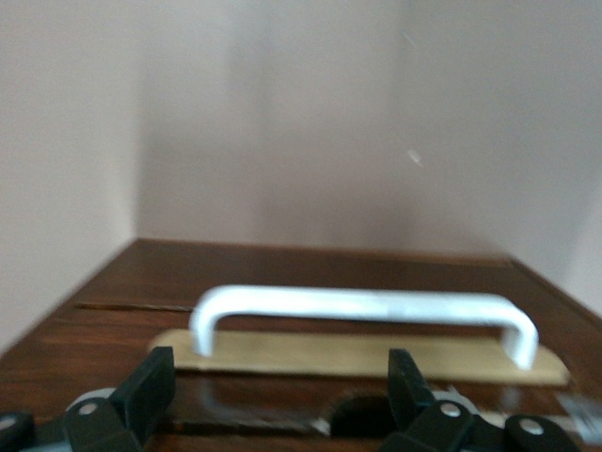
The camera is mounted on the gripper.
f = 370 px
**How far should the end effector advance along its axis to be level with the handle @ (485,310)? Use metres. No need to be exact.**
0.01 m

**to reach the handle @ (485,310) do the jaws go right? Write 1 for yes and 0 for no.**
1

